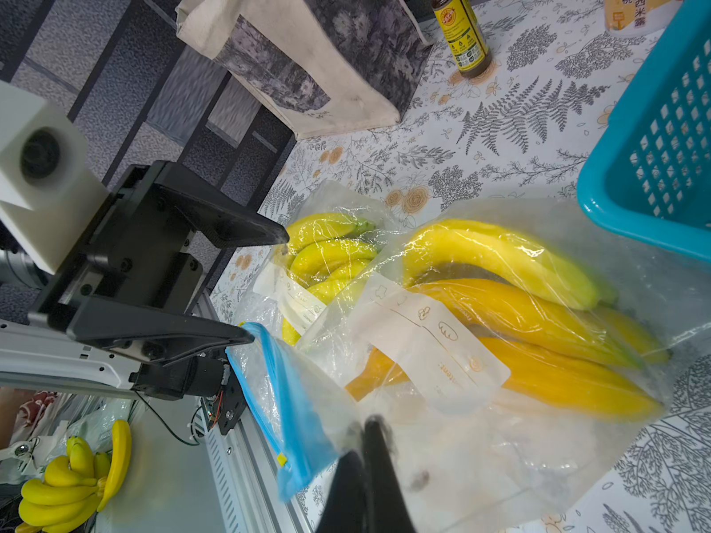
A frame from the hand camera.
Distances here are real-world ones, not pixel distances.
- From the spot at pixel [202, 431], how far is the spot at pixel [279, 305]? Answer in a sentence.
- Going straight from the spot at pixel [202, 431] to the spot at pixel [279, 305] covers 320 mm.
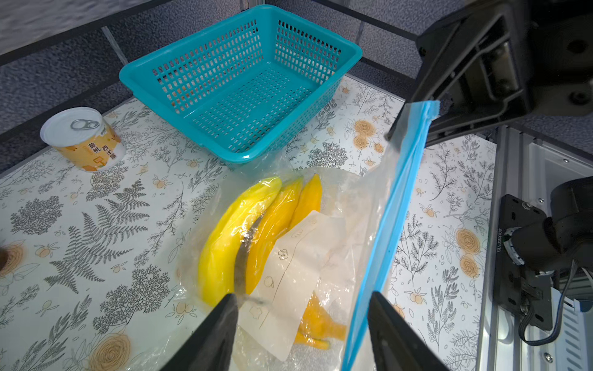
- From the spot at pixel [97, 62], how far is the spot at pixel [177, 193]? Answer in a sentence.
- Going straight from the spot at pixel [97, 62] to the spot at pixel [177, 193] covers 295 mm.
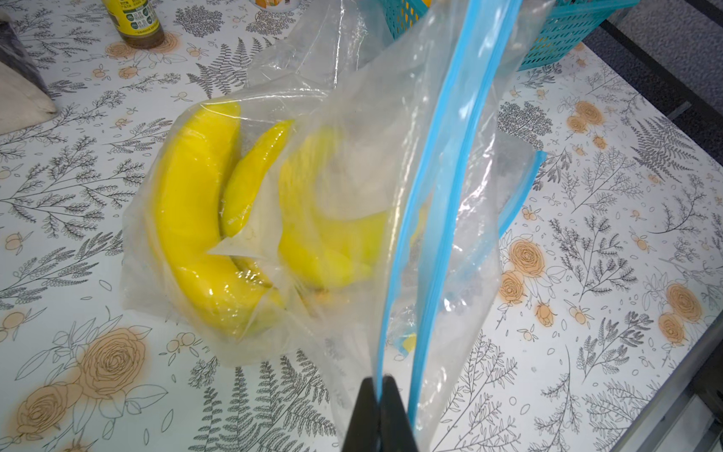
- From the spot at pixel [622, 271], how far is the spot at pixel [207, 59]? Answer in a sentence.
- Going straight from the spot at pixel [622, 271] to the spot at pixel [207, 59] covers 530 mm.
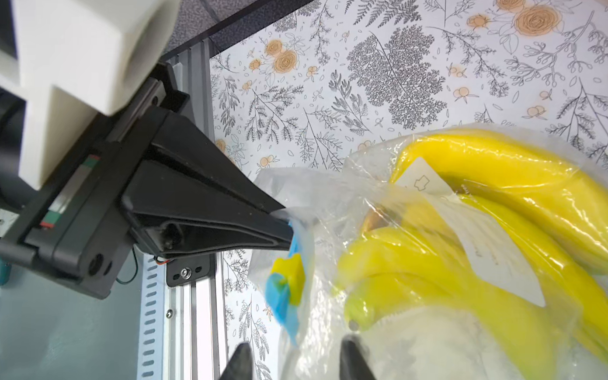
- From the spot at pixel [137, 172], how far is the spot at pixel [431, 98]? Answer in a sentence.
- Going straight from the spot at pixel [137, 172] to the spot at pixel [431, 98] covers 330 mm.
